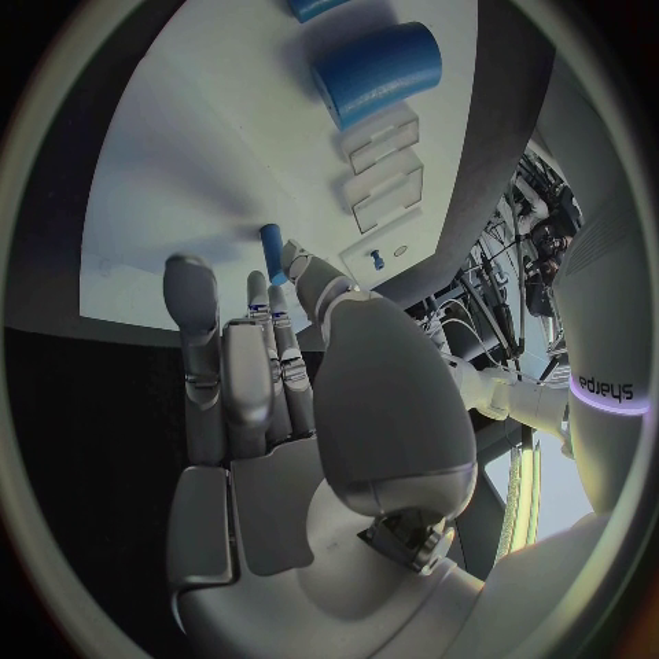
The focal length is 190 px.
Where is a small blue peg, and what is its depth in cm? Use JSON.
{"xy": [272, 254], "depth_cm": 12.9}
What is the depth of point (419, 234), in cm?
23.8
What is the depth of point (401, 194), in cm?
14.2
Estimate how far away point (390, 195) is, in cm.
14.2
